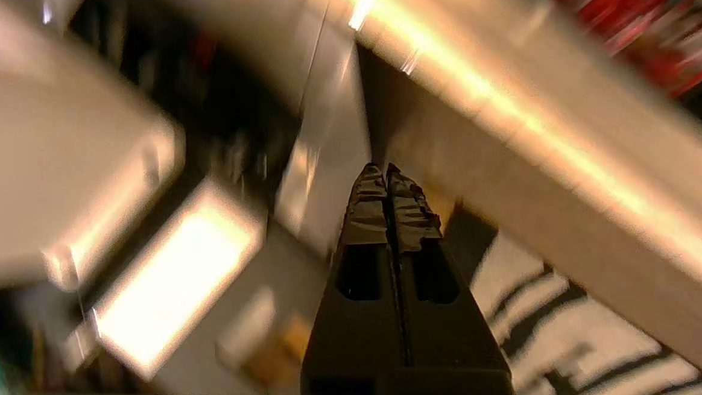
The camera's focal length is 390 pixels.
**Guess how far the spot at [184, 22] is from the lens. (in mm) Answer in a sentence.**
I'd estimate 395 mm.

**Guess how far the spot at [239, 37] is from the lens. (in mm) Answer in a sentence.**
I'd estimate 380 mm.

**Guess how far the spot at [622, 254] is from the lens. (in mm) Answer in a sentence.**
I'd estimate 616 mm.

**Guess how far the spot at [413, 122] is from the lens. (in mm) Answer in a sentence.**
I'd estimate 629 mm.

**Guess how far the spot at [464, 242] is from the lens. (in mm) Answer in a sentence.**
I'd estimate 696 mm.

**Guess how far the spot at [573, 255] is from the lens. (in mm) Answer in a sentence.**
I'd estimate 640 mm.

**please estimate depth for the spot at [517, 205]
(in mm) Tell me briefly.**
635 mm or so.

